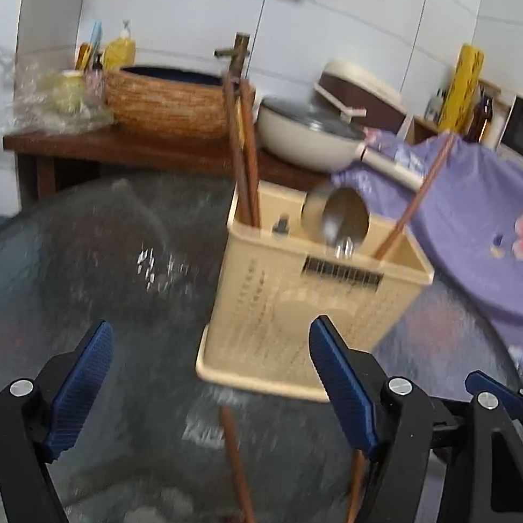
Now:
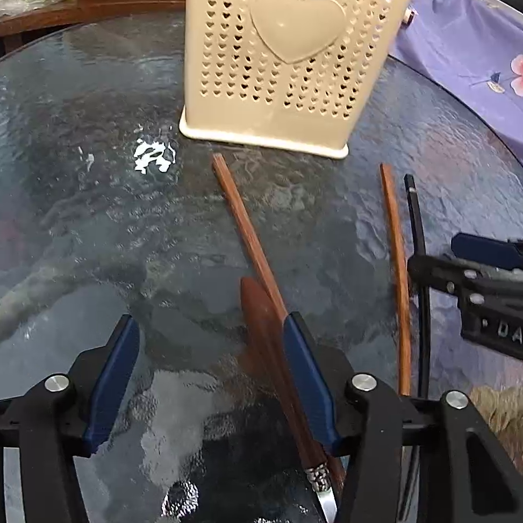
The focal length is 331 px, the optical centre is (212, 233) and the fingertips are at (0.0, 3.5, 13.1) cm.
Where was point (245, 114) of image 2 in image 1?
[254, 366]
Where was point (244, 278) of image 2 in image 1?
[232, 517]
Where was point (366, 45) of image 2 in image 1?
[373, 323]
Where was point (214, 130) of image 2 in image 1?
[225, 373]
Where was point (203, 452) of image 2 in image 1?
out of view
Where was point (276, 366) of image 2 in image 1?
out of view
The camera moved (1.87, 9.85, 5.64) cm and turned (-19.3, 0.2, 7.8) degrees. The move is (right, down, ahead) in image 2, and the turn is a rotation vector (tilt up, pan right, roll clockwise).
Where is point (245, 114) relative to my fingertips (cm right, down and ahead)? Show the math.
Match in image 1: (254, 366)
Lens distortion: too large to triangulate
Depth ≈ 22.1 cm
Right of the camera ≈ 2.3 cm
Down from the camera ≈ -8.4 cm
From the fingertips = (right, down, depth) - fingertips = (2.3, -8.4, 22.1) - (0.0, 3.5, 13.1) = (2.3, -11.9, 9.0) cm
Would closing now pinch that exact spot? no
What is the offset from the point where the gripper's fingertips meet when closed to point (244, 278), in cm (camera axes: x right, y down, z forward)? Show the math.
Match in image 1: (232, 517)
Lens distortion: too large to triangulate
Depth ≈ 15.5 cm
Right of the camera = (x - centre x) * depth / focal length = (244 - 212) * 15.5 / 331 = 1.5 cm
Down from the camera = (y - centre y) * depth / focal length = (278 - 233) * 15.5 / 331 = 2.1 cm
From the fingertips = (right, down, depth) - fingertips = (1.5, 2.1, 15.5) - (0.0, 3.5, 13.1) = (1.5, -1.4, 2.4) cm
Would closing now pinch that exact spot? no
